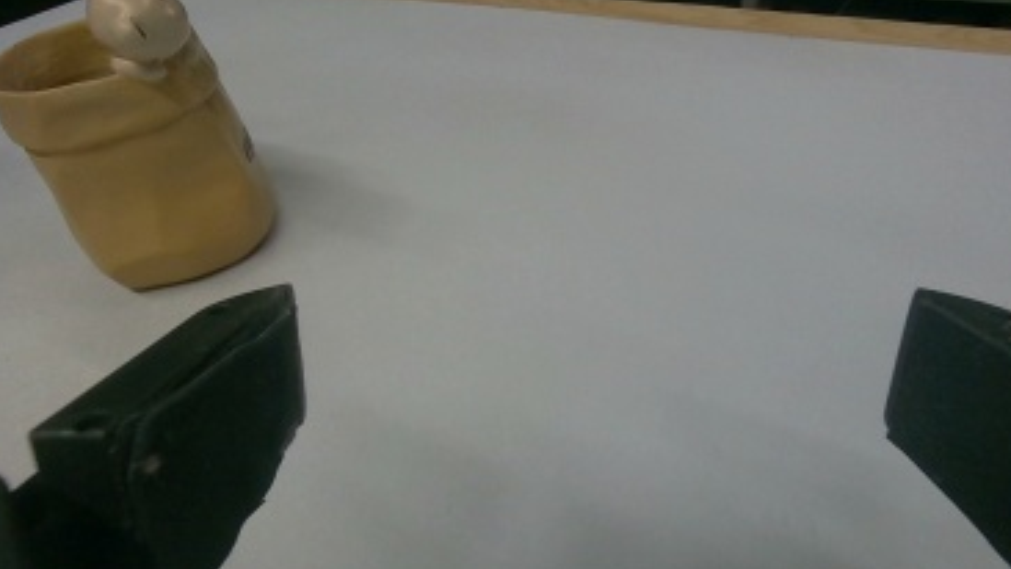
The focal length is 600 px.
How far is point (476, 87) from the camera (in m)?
0.337
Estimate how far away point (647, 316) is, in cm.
19.8
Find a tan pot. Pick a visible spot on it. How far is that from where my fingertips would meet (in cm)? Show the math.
Where the fingertips would meet: at (579, 311), depth ≈ 11.2 cm
Tan pot: at (136, 145), depth ≈ 19.4 cm
Ahead = object depth - fingertip depth = 19.4 - 11.2 = 8.2 cm
Right of the fingertips ≈ -13.8 cm
Down from the fingertips ≈ -4.9 cm
Straight-line distance = √(ahead² + right² + down²) = √(8.2² + (-13.8)² + (-4.9)²) = 16.8 cm
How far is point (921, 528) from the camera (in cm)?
14.1
